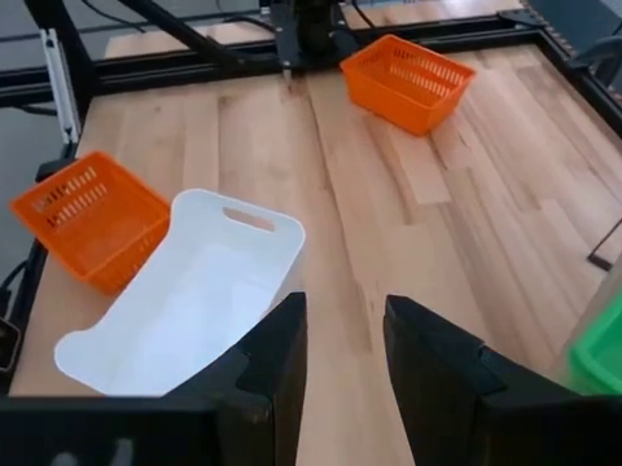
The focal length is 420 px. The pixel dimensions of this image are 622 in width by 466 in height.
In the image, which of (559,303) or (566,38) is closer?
(559,303)

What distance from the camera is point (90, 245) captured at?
1.559 ft

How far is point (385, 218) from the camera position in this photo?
0.483 metres

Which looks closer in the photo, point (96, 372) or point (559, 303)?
point (96, 372)

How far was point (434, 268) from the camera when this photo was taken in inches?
17.34

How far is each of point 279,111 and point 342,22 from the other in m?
0.218

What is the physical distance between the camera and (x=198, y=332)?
40.4 centimetres

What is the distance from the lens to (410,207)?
49.1 centimetres

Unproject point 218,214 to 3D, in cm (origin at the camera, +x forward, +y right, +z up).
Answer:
(42.7, -9.4, 1.9)

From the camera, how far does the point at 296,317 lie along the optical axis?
88mm

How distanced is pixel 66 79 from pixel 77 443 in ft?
2.246

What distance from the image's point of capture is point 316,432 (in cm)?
34.8

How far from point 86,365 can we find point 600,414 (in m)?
0.363

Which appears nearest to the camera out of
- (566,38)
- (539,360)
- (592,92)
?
(539,360)

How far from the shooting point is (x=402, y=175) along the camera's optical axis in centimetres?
52.4

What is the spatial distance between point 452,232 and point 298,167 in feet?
0.675

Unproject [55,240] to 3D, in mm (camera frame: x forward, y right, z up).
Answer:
(474, -291, -8)

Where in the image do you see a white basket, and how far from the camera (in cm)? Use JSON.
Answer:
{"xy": [185, 298], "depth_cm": 42.7}
